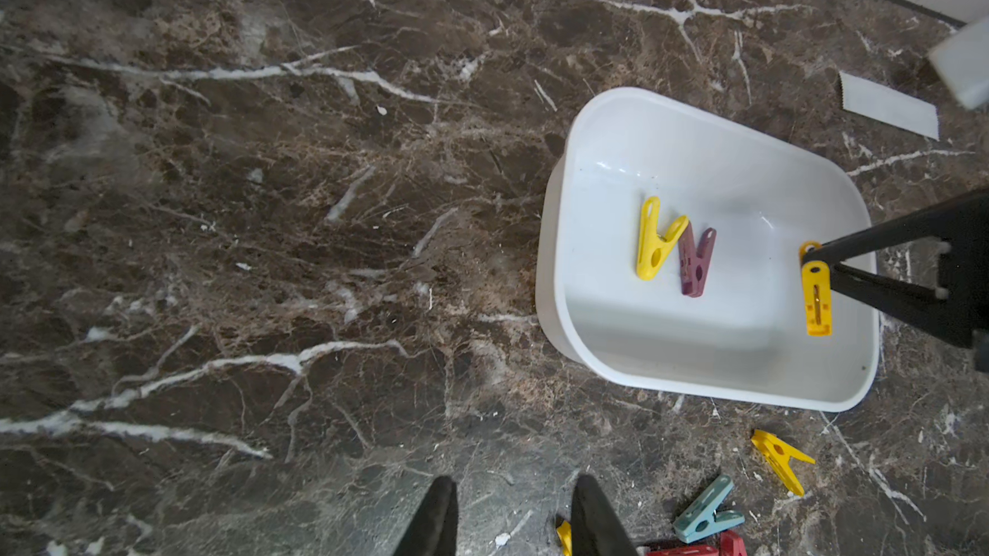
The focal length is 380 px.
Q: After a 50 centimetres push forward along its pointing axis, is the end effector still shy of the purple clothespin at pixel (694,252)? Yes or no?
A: no
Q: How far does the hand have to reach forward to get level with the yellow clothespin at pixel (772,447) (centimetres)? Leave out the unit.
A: 13.9
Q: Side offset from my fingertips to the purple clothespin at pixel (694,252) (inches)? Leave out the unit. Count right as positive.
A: +5.4
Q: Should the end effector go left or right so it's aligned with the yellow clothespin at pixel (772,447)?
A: right
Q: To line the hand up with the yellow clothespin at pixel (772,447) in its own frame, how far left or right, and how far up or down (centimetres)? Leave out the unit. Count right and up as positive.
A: [+19.8, -14.3]
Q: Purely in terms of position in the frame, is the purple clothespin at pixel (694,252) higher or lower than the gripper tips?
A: higher
